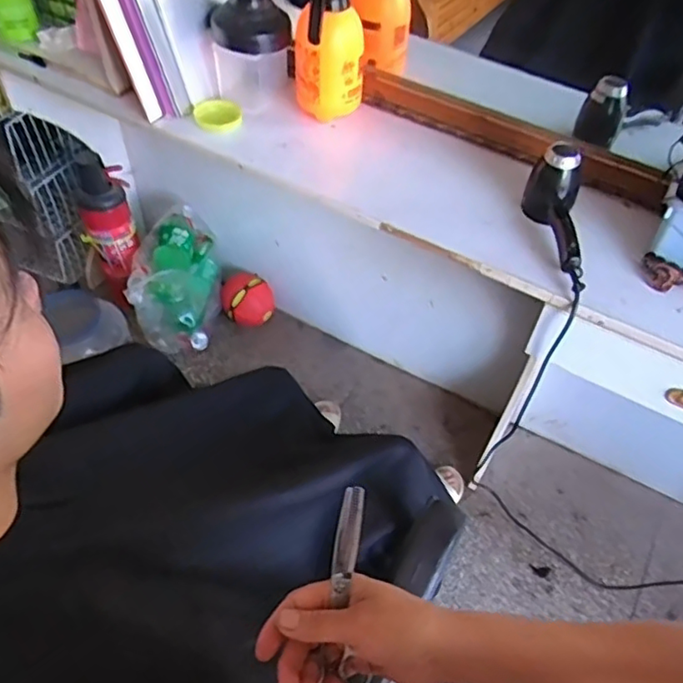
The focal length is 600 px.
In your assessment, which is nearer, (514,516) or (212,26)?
(212,26)

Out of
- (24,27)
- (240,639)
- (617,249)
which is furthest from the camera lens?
(24,27)

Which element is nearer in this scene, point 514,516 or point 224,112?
point 224,112

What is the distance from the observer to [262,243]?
70.60 inches

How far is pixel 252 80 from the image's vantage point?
1.243 m

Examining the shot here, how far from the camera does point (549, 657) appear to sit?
0.351 m

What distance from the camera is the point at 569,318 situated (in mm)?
963

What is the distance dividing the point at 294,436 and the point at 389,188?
1.773 ft

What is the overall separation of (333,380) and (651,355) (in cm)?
100.7

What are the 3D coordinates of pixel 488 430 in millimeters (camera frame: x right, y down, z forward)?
(412, 253, 1630)

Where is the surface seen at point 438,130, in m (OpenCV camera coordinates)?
(0.195, -0.410, 1.228)

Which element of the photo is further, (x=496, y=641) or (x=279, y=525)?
(x=279, y=525)

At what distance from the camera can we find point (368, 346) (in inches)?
71.85

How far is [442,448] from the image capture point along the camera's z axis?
1583 millimetres

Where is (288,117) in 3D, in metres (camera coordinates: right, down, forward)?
(-0.104, -0.449, 1.281)

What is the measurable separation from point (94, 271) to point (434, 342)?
1063 millimetres

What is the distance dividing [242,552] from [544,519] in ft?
3.465

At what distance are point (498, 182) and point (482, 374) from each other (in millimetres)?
592

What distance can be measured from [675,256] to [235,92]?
0.883 m

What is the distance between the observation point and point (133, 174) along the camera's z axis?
6.248 ft

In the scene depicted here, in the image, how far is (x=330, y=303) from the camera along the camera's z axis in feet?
5.923

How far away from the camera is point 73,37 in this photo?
1352mm

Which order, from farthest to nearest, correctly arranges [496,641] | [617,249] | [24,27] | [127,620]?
[24,27], [617,249], [127,620], [496,641]
